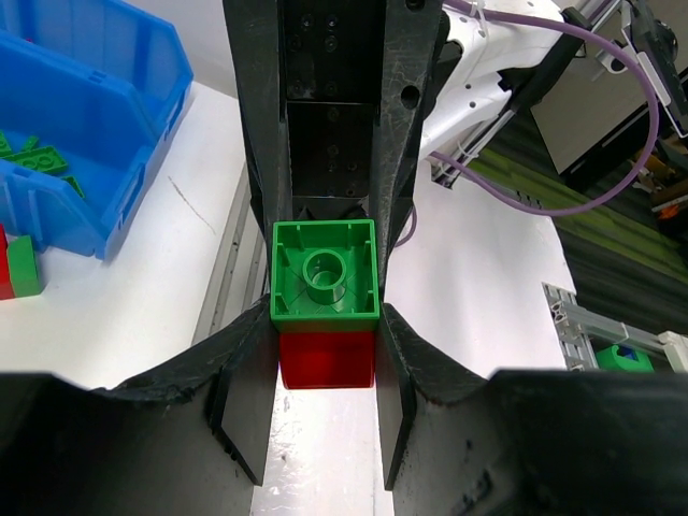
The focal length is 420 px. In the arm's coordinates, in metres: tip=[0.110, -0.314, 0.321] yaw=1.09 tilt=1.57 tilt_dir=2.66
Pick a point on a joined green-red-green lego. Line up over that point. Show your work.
Joined green-red-green lego: pixel (324, 287)
Spot straight below the gripper: (187, 482)
Gap right in the image ≈ -0.009 m (measured parallel to the ground, though from here the point appears right of the landing spot)
Gap up in the image ≈ -0.005 m (measured parallel to the ground, though from here the point appears above the landing spot)
Image right, in the arm's axes = (cos(yaw), sin(yaw)) = (cos(1.09), sin(1.09)) = (0.462, 0.887)
Image up, in the arm's axes = (-sin(yaw), cos(yaw)) = (-0.887, 0.462)
Move = gap right * image right + gap up * image up = -0.009 * (0.462, 0.887) + (-0.005) * (-0.887, 0.462) = (0.000, -0.010) m
New position = tip + move = (0.110, -0.314) + (0.000, -0.010) = (0.110, -0.324) m
Distance to move = sqrt(0.000^2 + (-0.010)^2) = 0.010 m
Lined up before the move (within 0.02 m)? 0.010 < 0.02, so yes
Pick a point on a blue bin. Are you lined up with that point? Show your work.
Blue bin: pixel (97, 75)
Spot straight below the gripper: (187, 482)
Gap right in the image ≈ -0.190 m
Gap up in the image ≈ 0.336 m
Image right, in the arm's axes = (cos(yaw), sin(yaw)) = (cos(1.09), sin(1.09)) = (0.462, 0.887)
Image up, in the arm's axes = (-sin(yaw), cos(yaw)) = (-0.887, 0.462)
Move = gap right * image right + gap up * image up = -0.190 * (0.462, 0.887) + 0.336 * (-0.887, 0.462) = (-0.386, -0.013) m
New position = tip + move = (0.110, -0.314) + (-0.386, -0.013) = (-0.276, -0.327) m
Distance to move = sqrt((-0.386)^2 + (-0.013)^2) = 0.386 m
Lined up (within 0.02 m)? 0.386 >= 0.02, so no
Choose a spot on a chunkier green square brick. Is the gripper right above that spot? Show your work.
Chunkier green square brick: pixel (25, 278)
Spot straight below the gripper: (187, 482)
Gap right in the image ≈ -0.180 m
Gap up in the image ≈ 0.139 m
Image right, in the arm's axes = (cos(yaw), sin(yaw)) = (cos(1.09), sin(1.09)) = (0.462, 0.887)
Image up, in the arm's axes = (-sin(yaw), cos(yaw)) = (-0.887, 0.462)
Move = gap right * image right + gap up * image up = -0.180 * (0.462, 0.887) + 0.139 * (-0.887, 0.462) = (-0.206, -0.095) m
New position = tip + move = (0.110, -0.314) + (-0.206, -0.095) = (-0.096, -0.409) m
Distance to move = sqrt((-0.206)^2 + (-0.095)^2) = 0.227 m
Lined up (within 0.02 m)? 0.227 >= 0.02, so no
